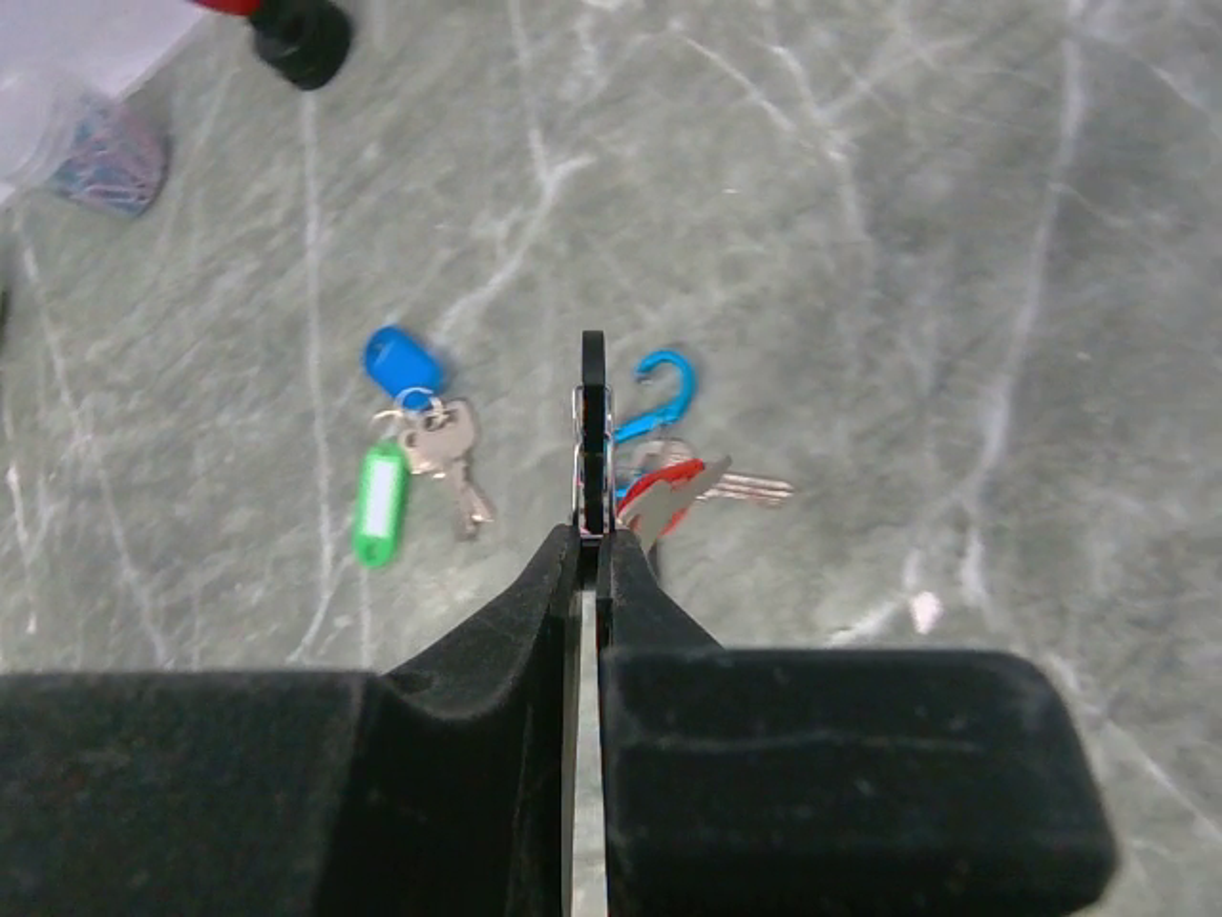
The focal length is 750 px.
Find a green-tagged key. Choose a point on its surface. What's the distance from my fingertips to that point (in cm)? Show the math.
Where the fingertips would meet: at (609, 538), depth ≈ 14.9 cm
Green-tagged key: at (384, 469), depth ≈ 29.1 cm
Ahead = object depth - fingertip depth = 29.1 - 14.9 = 14.2 cm
Right of the fingertips ≈ -9.0 cm
Down from the fingertips ≈ -1.1 cm
Total distance = sqrt(ahead^2 + right^2 + down^2) = sqrt(14.2^2 + (-9.0)^2 + (-1.1)^2) = 16.8 cm
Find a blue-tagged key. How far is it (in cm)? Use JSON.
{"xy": [401, 363], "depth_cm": 29.0}
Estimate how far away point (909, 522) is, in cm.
21.5
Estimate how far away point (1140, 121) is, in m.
0.203
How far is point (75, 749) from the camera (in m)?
0.031
